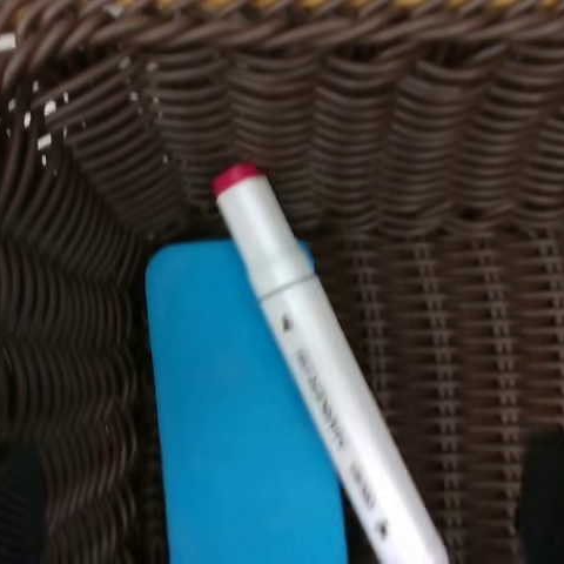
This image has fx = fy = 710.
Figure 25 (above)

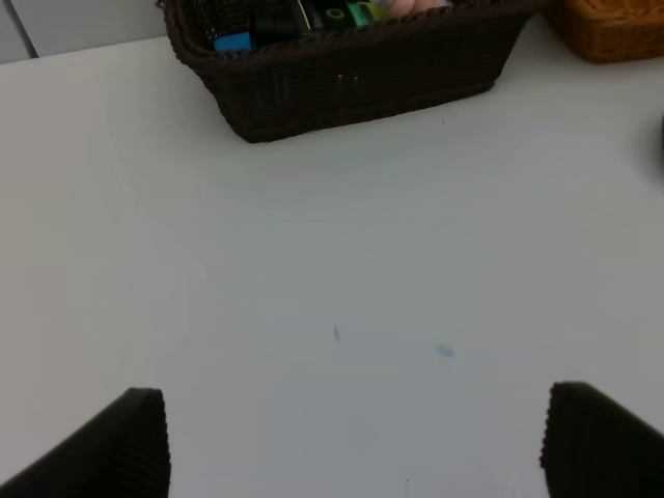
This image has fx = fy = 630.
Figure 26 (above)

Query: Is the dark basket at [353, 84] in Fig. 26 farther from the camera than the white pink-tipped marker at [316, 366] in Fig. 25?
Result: Yes.
